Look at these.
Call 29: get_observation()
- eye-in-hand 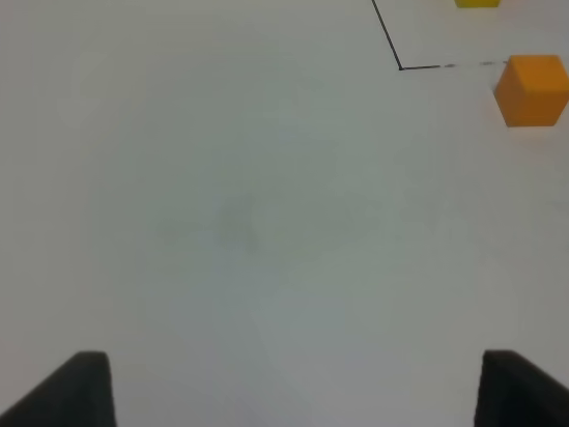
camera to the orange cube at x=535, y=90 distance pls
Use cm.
47.9 cm.

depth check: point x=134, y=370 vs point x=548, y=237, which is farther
Point x=548, y=237.

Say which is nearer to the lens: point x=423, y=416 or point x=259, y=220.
Point x=423, y=416.

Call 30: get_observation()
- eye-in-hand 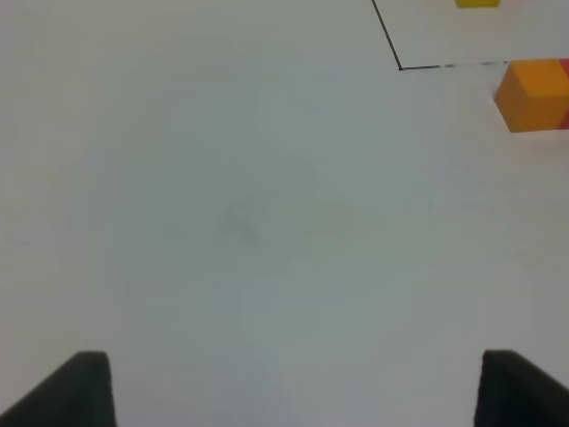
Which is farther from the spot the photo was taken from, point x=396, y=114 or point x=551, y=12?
Point x=551, y=12.

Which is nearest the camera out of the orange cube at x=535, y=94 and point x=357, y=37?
The orange cube at x=535, y=94.

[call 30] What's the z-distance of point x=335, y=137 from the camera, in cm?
49.3 cm.

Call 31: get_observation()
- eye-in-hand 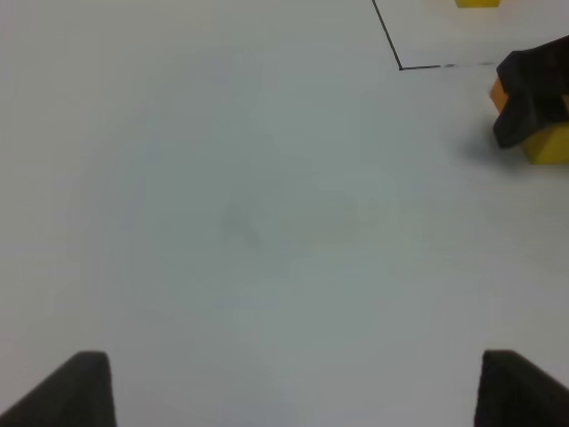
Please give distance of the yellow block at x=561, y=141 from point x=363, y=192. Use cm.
14.9 cm.

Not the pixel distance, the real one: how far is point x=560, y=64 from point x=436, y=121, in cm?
10.7 cm.

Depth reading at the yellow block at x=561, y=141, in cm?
46.5 cm.

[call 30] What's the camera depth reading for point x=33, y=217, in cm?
43.3 cm.

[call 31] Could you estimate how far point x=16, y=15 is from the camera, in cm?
56.2 cm.

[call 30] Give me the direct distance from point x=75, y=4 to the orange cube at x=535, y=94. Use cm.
40.3 cm.

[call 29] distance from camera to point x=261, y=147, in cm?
48.2 cm.

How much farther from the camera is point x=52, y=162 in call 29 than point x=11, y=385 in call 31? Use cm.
10.1 cm.

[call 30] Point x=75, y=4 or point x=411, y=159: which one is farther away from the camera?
Point x=75, y=4.

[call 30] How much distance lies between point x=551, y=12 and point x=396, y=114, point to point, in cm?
21.4 cm.

